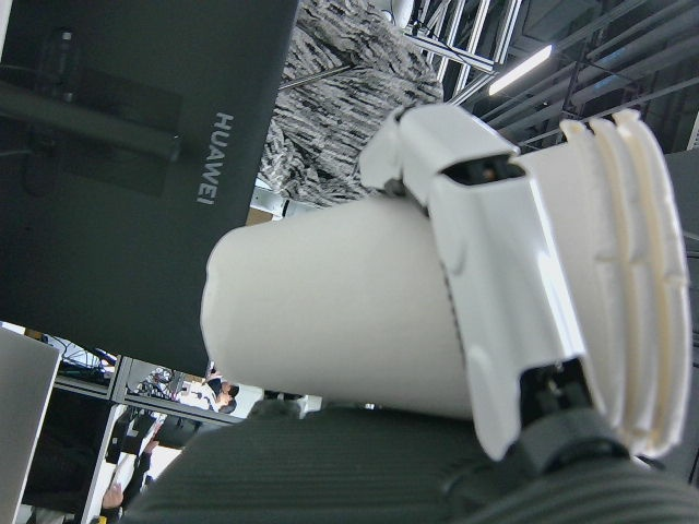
[request] Is it the point at (502,262) or the point at (182,38) that's closer to the camera?
[reply] Closer: the point at (502,262)
[request] What's the z-distance of the point at (415,321) from the camera?
[reply] Approximately 10.6 cm.
[request] Where along the depth axis is the point at (418,449), counting from the camera?
[reply] That's 9.3 cm.
[request] How far does the camera sit from the point at (322,382)?
[reply] Roughly 12.0 cm from the viewpoint.
[request] What's the distance to the point at (317,307) from the camera position?
[reply] I'd estimate 11.5 cm.
[request] i need the depth for the point at (320,282)
[reply] It's roughly 11.6 cm from the lens.
